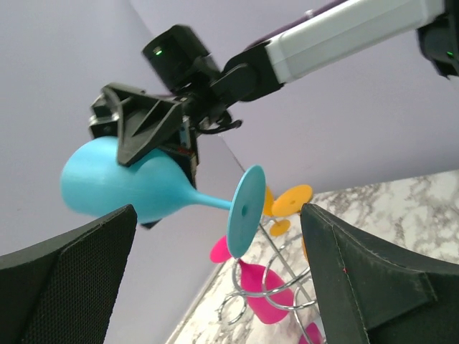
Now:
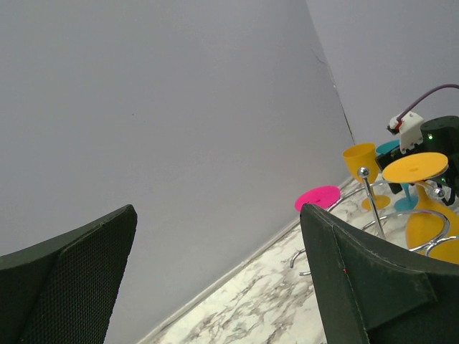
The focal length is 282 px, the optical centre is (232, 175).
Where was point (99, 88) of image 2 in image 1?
out of view
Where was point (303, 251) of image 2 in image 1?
[232, 293]
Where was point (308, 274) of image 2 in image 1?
[241, 315]
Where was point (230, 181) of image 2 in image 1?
[145, 248]
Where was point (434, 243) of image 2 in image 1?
hidden
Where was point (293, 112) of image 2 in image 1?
hidden
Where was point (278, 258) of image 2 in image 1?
[211, 308]
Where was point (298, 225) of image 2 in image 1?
[221, 269]
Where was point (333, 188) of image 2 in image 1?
hidden
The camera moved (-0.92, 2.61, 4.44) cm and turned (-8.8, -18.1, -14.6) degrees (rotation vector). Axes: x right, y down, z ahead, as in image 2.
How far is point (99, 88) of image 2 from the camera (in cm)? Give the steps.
Same point in image 1: out of view, so can't triangulate
Depth ≈ 61.8 cm
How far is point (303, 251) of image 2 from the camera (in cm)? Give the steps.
Same point in image 1: (232, 293)
Lens distortion: small
With the camera's turn undone = (232, 293) rotated by (8.8, 18.1, 14.6) degrees = (296, 256)
Shift in x = 296 - 303 = -7 px, too small to triangulate
Depth ≈ 72.4 cm
